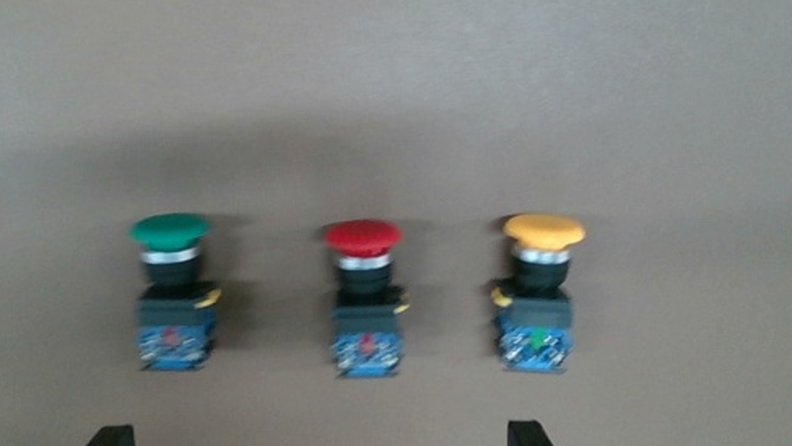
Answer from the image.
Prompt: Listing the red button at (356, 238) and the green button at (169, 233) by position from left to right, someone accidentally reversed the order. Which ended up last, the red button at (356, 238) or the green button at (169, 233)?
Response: The green button.

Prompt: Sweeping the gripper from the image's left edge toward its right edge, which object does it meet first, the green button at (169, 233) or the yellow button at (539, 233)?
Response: The green button.

